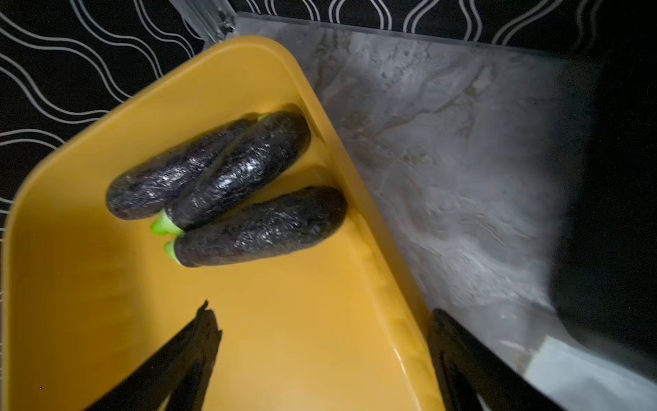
[request] distance camera the tray at (x=106, y=285)
[A] 312 millimetres
[B] 195 millimetres
[reply] B
[request] For this image, determine the depth of the surface at (x=592, y=336).
[A] 632 millimetres
[B] 207 millimetres
[C] 118 millimetres
[D] 362 millimetres
[reply] C
[request] Need depth of the surface at (x=348, y=262) from the camera.
[A] 87 millimetres
[B] 173 millimetres
[reply] B
[request] Could you check if the surface at (x=591, y=206) is closer to the camera than 72 millimetres?
[A] Yes
[B] No
[reply] B
[request] Quick one: the surface at (x=317, y=329) or the surface at (x=153, y=323), which is farther out from the camera?
[A] the surface at (x=153, y=323)
[B] the surface at (x=317, y=329)
[reply] A
